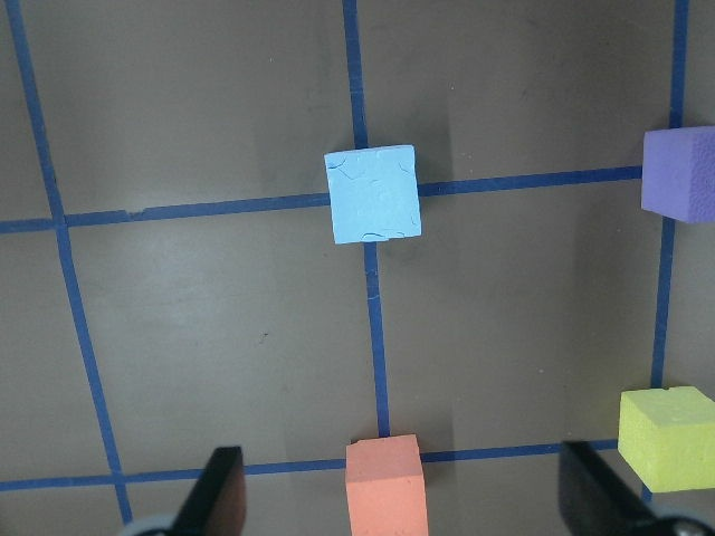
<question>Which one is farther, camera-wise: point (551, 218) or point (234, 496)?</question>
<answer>Point (551, 218).</answer>
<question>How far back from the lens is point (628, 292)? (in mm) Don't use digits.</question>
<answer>Four hundred twenty-five millimetres.</answer>
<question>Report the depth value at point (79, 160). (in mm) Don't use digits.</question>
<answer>Four hundred two millimetres.</answer>
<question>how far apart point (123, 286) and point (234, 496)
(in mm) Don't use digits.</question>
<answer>Three hundred thirty-seven millimetres.</answer>
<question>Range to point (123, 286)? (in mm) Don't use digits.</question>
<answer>Four hundred twenty-seven millimetres.</answer>
